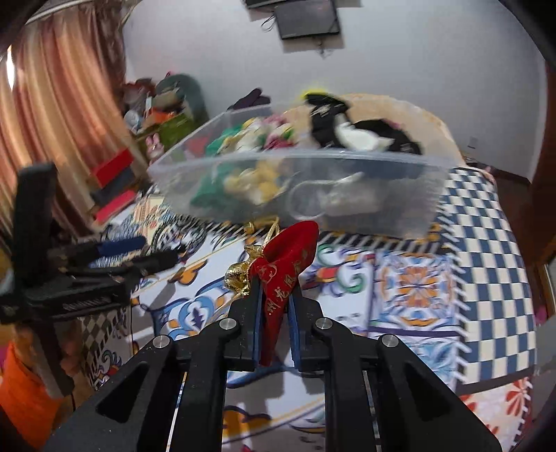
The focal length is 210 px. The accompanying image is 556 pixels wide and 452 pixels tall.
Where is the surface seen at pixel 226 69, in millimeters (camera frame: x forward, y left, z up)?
(1283, 348, 1239)

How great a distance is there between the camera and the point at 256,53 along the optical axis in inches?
45.09

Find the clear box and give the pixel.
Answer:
(382, 198)

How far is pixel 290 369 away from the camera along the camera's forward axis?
106 millimetres

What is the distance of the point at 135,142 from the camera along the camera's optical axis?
1.420m

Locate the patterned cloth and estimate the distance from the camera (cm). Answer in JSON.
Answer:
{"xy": [410, 285], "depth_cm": 12.3}

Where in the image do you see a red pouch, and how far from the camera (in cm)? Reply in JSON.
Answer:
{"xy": [290, 257], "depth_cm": 11.0}

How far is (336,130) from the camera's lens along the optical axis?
0.146 meters

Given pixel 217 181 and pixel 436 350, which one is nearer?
pixel 436 350

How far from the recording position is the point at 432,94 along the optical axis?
0.929 metres

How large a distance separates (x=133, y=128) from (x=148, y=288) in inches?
73.35

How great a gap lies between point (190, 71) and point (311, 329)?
1981mm

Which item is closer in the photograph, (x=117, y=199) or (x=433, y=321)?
(x=433, y=321)

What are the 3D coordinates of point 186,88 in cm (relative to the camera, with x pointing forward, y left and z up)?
(134.7, 68.7, 114.4)

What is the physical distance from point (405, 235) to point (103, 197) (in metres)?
1.207

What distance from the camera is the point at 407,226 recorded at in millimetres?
139

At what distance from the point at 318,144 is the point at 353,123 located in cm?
4.4

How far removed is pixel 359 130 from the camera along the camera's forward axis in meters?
0.145

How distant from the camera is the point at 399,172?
110mm

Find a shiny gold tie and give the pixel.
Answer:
(238,276)

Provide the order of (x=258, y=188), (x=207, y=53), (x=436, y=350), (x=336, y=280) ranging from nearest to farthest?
(x=436, y=350), (x=336, y=280), (x=258, y=188), (x=207, y=53)
